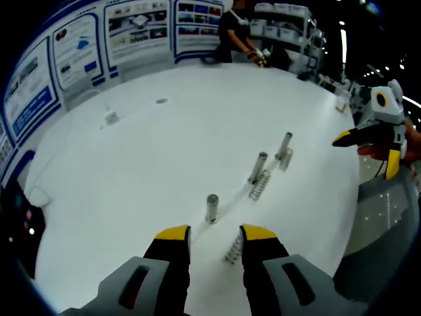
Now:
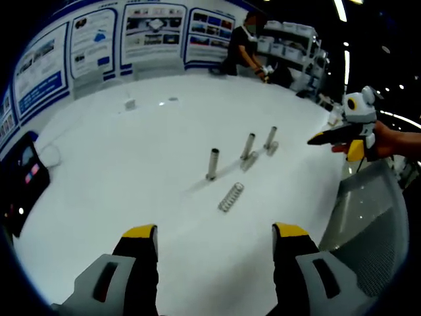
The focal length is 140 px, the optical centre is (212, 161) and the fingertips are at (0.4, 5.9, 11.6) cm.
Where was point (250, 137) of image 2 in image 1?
[260, 158]
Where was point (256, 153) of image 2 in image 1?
[268, 172]
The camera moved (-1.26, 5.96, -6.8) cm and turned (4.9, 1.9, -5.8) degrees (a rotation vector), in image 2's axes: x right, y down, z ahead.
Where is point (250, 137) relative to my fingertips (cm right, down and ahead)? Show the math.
Same point in image 1: (260, 158)
Lens distortion: small
Without the rotation = (260, 158) rotated by (-4.9, -1.9, 5.8) degrees = (254, 175)
Parallax in y = 175 - 137 = 38 px
Pixels from centre = 175 - 161 = 14 px
Depth = (focal length * move down - pixels from centre * move ahead) / parallax = (140 * 5.96 - 14 * (-6.8)) / 38 = (834.4 - (-95.2)) / 38 = 929.6 / 38 = 24.5 cm
Right of the camera ~ 6.9 cm
Down from the camera ~ -4.2 cm
From the fingertips = (right, down, depth) - fingertips = (6.9, -4.2, 24.5) - (0.4, 5.9, 11.6) = (6.5, -10.1, 12.9) cm
If I closed now, would that point be between the fingertips? no
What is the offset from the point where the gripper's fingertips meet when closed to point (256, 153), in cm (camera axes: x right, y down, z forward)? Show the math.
Same point in image 1: (268, 172)
Lens distortion: small
Without the rotation = (268, 172) rotated by (-4.9, -1.9, 5.8) degrees = (261, 189)
Parallax in y = 189 - 153 = 36 px
Pixels from centre = 189 - 161 = 28 px
Depth = (focal length * move down - pixels from centre * move ahead) / parallax = (140 * 5.96 - 28 * (-6.8)) / 36 = (834.4 - (-190.4)) / 36 = 1024.8 / 36 = 28.5 cm
Right of the camera ~ 9.2 cm
Down from the camera ~ -1.6 cm
From the fingertips = (right, down, depth) - fingertips = (9.2, -1.6, 28.5) - (0.4, 5.9, 11.6) = (8.8, -7.5, 16.9) cm
If I closed now, would that point be between the fingertips? no
